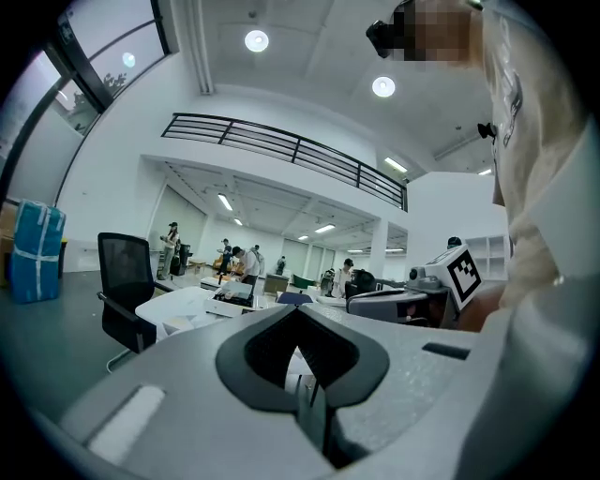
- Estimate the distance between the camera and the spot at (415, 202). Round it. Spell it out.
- Two hundred ninety centimetres
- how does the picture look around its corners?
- dark, with a round fisheye vignette
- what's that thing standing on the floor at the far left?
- it's a tall blue wrapped package with pale straps around it.
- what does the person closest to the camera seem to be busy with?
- handling or testing a gripper device
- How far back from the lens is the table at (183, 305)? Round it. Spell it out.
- Fifty-eight centimetres
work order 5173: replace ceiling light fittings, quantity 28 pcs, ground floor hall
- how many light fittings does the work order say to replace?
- it says to replace 28 pcs.
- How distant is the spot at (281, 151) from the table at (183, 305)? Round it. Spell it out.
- Two hundred ninety-six centimetres
